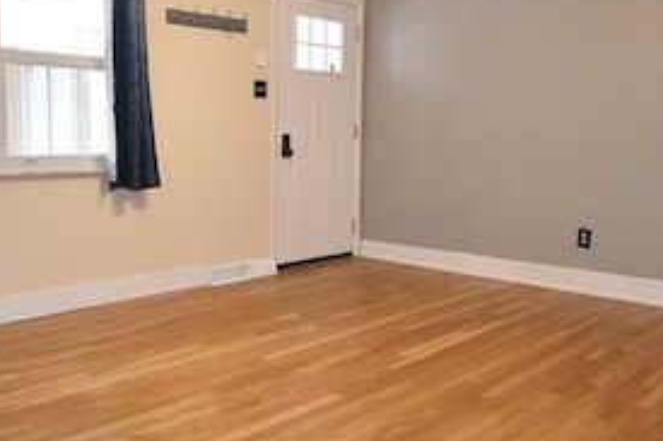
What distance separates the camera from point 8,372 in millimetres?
2765

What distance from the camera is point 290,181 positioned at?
16.8 feet

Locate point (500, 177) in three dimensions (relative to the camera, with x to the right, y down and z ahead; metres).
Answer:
(1.22, -0.33, 5.01)

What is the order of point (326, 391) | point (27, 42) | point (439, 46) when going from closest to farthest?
point (326, 391) < point (27, 42) < point (439, 46)

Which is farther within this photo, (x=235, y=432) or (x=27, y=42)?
(x=27, y=42)

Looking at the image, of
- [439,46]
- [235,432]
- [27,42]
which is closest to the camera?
[235,432]

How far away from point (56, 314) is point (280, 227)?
193 cm

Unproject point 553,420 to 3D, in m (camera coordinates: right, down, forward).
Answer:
(0.82, 0.76, 2.59)

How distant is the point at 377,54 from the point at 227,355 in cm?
333

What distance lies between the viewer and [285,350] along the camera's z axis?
323 cm

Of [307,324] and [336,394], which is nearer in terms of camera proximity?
[336,394]

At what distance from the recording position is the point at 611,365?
10.7 feet

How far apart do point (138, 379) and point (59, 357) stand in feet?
1.67

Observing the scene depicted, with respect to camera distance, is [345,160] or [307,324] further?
[345,160]

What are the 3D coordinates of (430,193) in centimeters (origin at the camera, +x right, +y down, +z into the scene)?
(76, -22, 536)

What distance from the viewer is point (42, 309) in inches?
143

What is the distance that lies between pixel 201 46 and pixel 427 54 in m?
1.90

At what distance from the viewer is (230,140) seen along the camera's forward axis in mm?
4628

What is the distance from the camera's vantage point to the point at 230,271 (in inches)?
185

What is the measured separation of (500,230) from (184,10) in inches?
110

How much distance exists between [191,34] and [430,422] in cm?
301

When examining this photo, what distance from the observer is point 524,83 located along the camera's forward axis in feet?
15.9

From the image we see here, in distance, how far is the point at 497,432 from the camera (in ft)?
8.05
